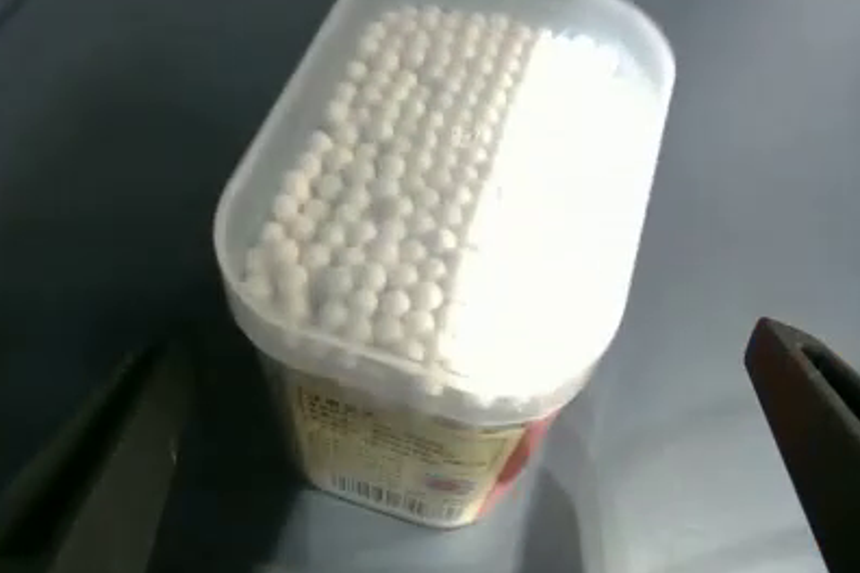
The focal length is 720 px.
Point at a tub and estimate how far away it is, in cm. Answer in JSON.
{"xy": [448, 207], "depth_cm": 11.4}
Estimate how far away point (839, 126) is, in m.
0.23
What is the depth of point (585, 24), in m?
0.13
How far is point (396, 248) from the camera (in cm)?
11.0
